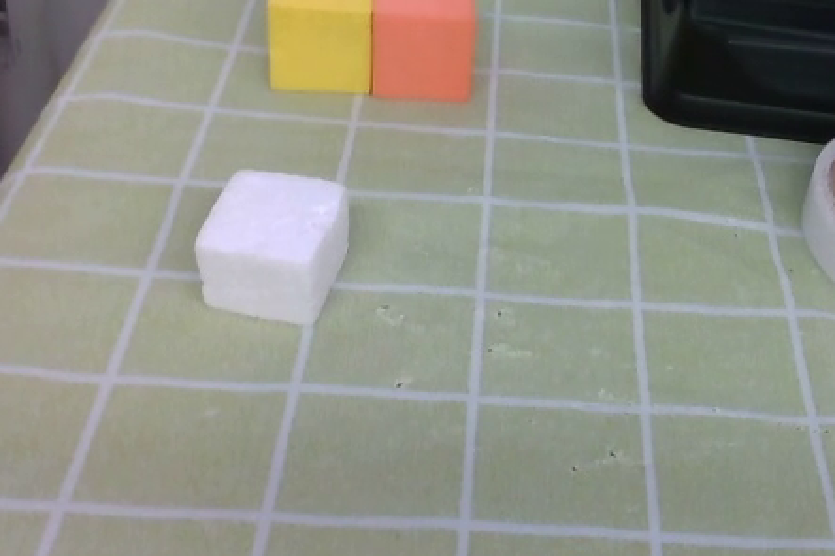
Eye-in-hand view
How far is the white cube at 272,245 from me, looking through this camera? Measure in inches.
12.4in
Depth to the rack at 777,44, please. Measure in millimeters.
411mm
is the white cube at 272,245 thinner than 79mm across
Yes
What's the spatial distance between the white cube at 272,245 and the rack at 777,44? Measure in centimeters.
19.5cm
